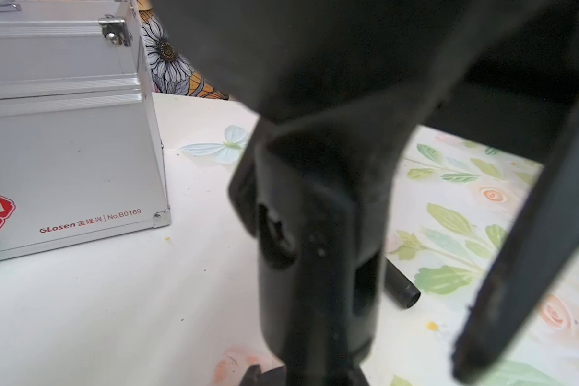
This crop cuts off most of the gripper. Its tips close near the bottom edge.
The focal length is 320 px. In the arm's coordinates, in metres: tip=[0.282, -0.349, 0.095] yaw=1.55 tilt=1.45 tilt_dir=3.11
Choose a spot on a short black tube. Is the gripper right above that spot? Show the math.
Short black tube: at (401, 288)
Going straight down, the gripper lands: below the picture
Offset right in the picture ~ 0.075 m
Offset up in the picture ~ 0.115 m
Picture right, in the arm's axes = (cos(yaw), sin(yaw)) = (cos(1.55), sin(1.55)) = (0.021, 1.000)
Picture up, in the arm's axes = (-sin(yaw), cos(yaw)) = (-1.000, 0.021)
Move = offset right * picture right + offset up * picture up = 0.075 * (0.021, 1.000) + 0.115 * (-1.000, 0.021) = (-0.113, 0.077) m
Goal = tip + move = (0.282, -0.349) + (-0.113, 0.077) = (0.169, -0.272) m
Distance to move = sqrt((-0.113)**2 + 0.077**2) = 0.137 m
Lined up (within 0.02 m)? 0.137 >= 0.02, so no
